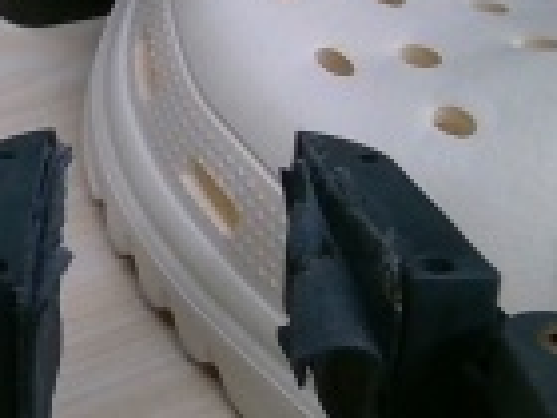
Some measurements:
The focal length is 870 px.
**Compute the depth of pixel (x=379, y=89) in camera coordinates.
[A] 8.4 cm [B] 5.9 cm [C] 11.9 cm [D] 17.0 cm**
D

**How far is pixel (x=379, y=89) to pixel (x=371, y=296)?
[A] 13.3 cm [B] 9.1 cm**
B

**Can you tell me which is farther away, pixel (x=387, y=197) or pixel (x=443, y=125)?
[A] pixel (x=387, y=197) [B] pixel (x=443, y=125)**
B

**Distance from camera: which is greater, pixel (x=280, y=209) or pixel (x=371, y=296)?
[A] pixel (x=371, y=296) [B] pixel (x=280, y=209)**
B

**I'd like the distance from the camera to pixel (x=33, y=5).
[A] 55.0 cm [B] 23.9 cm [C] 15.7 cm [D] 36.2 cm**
B

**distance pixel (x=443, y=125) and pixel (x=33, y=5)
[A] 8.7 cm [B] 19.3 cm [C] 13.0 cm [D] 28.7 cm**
C

